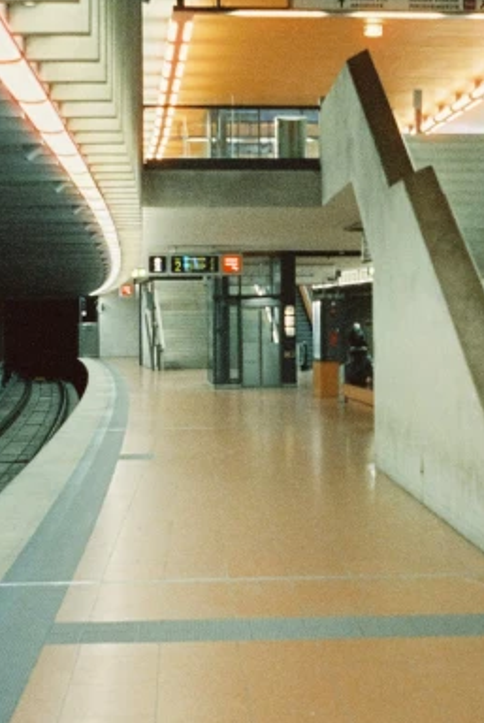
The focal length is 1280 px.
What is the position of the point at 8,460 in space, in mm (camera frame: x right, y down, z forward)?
(-4719, 1997, 26441)

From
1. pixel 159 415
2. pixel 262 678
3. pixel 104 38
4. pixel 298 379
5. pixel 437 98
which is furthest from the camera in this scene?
pixel 298 379

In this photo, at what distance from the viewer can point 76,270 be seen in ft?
108

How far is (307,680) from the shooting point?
5247mm

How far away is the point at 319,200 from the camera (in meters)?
18.7

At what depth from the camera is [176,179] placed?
19304 mm

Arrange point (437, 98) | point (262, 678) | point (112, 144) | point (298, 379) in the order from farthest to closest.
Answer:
point (298, 379) > point (437, 98) > point (112, 144) > point (262, 678)

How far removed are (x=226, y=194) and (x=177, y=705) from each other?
14756 millimetres

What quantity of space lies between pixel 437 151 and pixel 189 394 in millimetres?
11723

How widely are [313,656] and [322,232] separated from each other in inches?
683

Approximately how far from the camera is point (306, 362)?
38.0 m

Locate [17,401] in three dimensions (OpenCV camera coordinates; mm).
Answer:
(-7618, 1366, 44377)

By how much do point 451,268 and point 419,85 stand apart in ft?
51.1

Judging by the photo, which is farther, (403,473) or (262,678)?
(403,473)

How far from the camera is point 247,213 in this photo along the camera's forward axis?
20.0 metres

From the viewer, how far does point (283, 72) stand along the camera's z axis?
22.0 m

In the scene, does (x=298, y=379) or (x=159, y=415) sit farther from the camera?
(x=298, y=379)

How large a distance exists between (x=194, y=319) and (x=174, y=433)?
2295 cm

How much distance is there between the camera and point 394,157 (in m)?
11.3

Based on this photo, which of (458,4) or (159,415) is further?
(159,415)

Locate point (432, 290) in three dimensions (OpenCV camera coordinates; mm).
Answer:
(1352, -502, 8997)

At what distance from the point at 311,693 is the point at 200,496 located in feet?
17.9

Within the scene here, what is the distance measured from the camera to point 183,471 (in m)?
12.1
